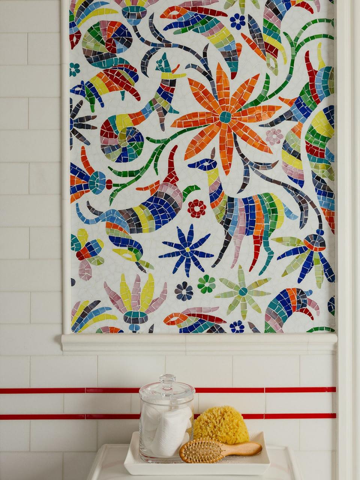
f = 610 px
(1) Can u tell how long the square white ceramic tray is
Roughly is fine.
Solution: about 0.3 m
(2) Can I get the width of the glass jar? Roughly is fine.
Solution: about 0.1 m
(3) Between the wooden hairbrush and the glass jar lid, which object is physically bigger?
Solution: the wooden hairbrush
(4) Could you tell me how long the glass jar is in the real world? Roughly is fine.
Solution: about 0.2 m
